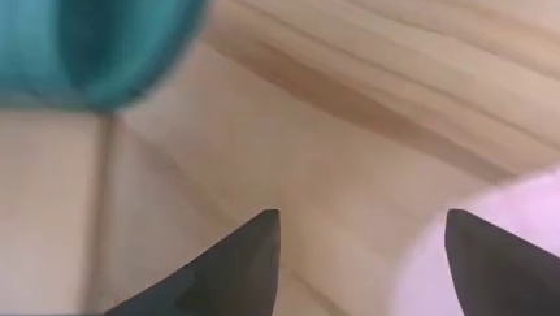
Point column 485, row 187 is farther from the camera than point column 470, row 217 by 6.2 inches.
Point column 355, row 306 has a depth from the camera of 11.3 inches.
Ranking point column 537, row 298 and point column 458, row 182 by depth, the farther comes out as point column 458, row 182.
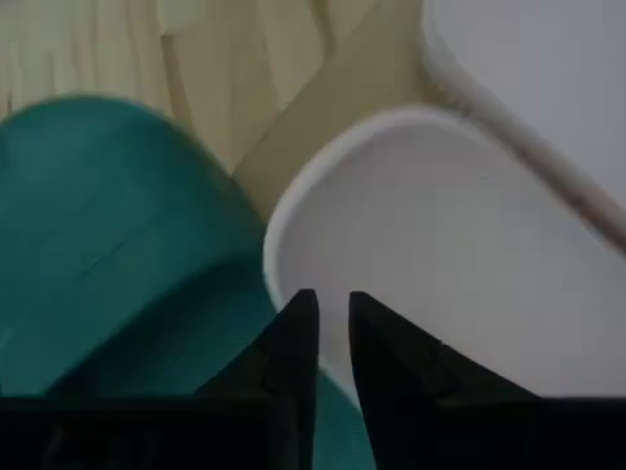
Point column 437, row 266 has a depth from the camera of 5.5 inches.
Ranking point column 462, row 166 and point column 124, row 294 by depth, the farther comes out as point column 462, row 166.
